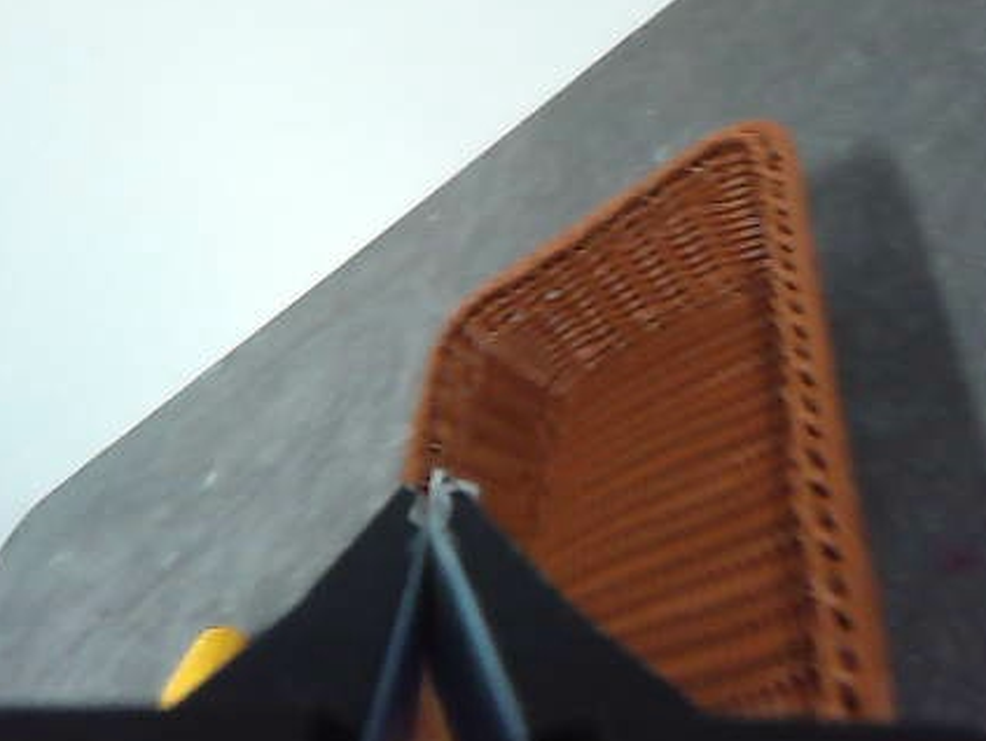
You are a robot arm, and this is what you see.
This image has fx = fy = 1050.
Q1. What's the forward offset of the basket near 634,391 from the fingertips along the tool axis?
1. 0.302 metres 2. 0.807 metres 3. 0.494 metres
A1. 1. 0.302 metres

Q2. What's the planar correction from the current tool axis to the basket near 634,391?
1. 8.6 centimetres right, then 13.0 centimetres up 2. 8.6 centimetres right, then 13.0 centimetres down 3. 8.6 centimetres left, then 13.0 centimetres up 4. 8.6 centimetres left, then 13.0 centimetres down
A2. 2. 8.6 centimetres right, then 13.0 centimetres down

